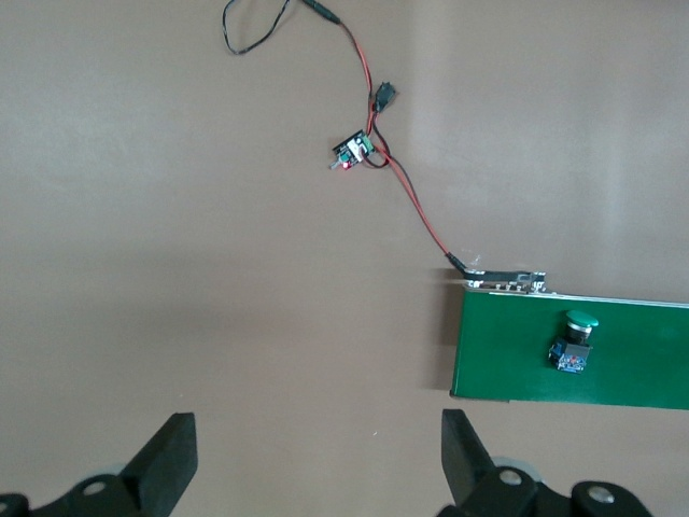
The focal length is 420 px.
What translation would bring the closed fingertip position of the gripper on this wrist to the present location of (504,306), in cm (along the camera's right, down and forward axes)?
(21.9, -0.5, 39.2)

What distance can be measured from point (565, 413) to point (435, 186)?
41.6cm

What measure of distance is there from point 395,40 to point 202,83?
269mm

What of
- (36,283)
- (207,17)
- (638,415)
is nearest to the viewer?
(207,17)

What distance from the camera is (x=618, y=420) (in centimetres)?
66.2

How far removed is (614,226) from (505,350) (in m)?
0.253

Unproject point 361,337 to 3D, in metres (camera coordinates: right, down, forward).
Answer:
(0.020, 0.112, 0.630)

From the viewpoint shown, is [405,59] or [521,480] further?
[405,59]

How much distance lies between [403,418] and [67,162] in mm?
619

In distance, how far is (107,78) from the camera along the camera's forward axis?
561mm

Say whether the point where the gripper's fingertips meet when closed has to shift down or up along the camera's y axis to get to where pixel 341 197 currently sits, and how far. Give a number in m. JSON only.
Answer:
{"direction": "up", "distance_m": 0.156}

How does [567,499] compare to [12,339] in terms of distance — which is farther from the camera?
[12,339]

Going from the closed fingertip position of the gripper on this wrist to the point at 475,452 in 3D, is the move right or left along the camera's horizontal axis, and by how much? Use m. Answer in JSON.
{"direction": "right", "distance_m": 0.047}

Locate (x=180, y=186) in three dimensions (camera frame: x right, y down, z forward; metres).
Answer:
(-0.237, -0.108, 0.588)

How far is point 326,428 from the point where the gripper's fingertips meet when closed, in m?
0.526

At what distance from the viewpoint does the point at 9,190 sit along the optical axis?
58.1cm

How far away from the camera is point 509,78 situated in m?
0.575

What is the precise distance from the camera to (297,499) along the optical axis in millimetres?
670

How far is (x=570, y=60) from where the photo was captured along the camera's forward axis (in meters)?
0.573

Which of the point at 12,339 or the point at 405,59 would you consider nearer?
the point at 405,59

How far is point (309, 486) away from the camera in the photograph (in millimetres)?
667

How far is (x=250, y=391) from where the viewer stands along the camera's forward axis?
638mm

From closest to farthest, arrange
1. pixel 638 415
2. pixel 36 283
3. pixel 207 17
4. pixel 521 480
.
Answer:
1. pixel 521 480
2. pixel 207 17
3. pixel 36 283
4. pixel 638 415

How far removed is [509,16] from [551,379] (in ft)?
1.638

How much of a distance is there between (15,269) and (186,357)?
0.898 ft

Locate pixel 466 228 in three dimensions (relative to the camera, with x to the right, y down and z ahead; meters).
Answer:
(0.173, -0.050, 0.608)

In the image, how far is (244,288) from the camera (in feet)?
2.013
